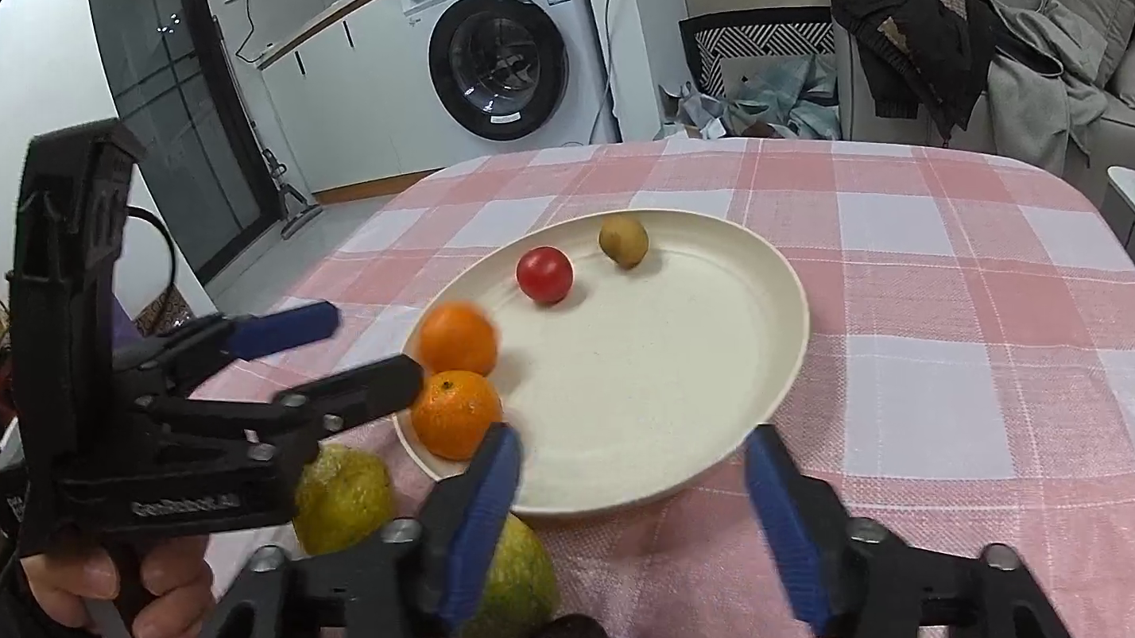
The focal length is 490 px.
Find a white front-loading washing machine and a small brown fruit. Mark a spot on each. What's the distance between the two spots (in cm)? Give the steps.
White front-loading washing machine: pixel (554, 102), depth ~ 127.0 cm
Small brown fruit: pixel (625, 238), depth ~ 27.2 cm
Offset across the image ~ 60.4 cm
Depth offset = 127.0 - 27.2 = 99.8 cm
Distance = sqrt(offset across the image**2 + depth offset**2) = sqrt(60.4**2 + 99.8**2) = 116.7 cm
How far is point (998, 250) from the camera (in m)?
0.238
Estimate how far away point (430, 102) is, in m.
1.519
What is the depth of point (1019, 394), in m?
0.164
